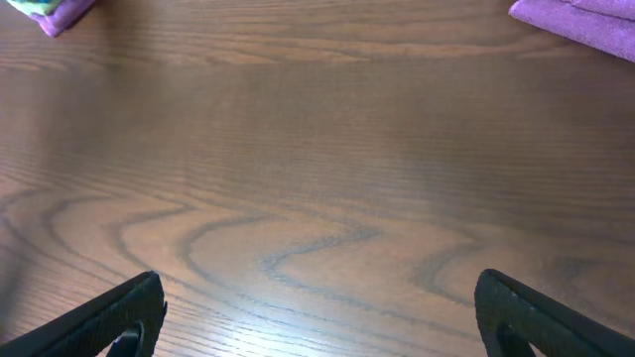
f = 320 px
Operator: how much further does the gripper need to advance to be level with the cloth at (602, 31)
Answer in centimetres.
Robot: 22.1 centimetres
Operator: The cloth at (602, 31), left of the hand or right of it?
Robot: right
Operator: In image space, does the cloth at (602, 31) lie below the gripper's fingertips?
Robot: no
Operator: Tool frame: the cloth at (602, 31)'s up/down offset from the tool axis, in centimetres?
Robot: 7.1 centimetres up
